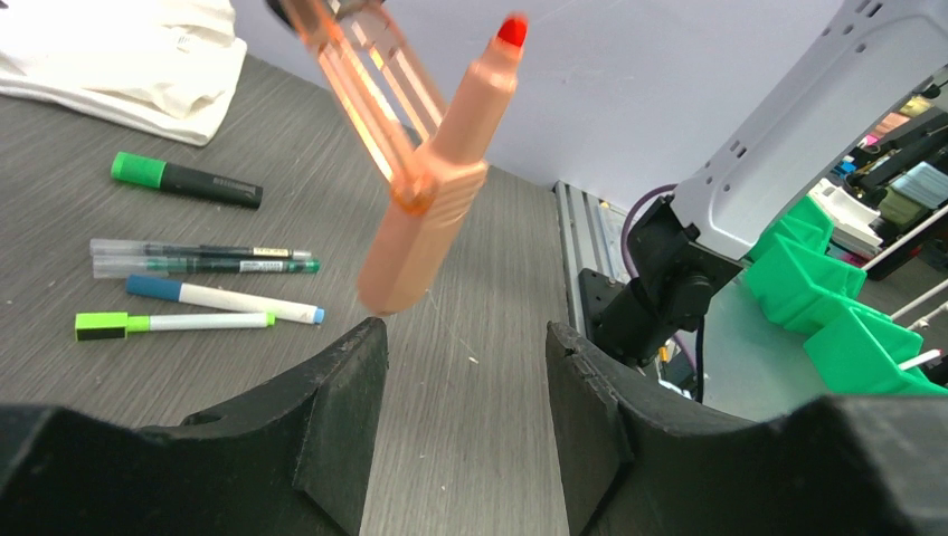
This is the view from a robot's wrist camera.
- the bright green cap @ (x=136, y=170) L/R of the gripper: left
- the bright green cap @ (x=136, y=170) z-depth (m): 0.362
- L/R of the white-bodied pen @ (x=152, y=287) w.r.t. gripper: left
- approach-axis distance from the gripper tips to the white-bodied pen @ (x=152, y=287) (m): 0.105
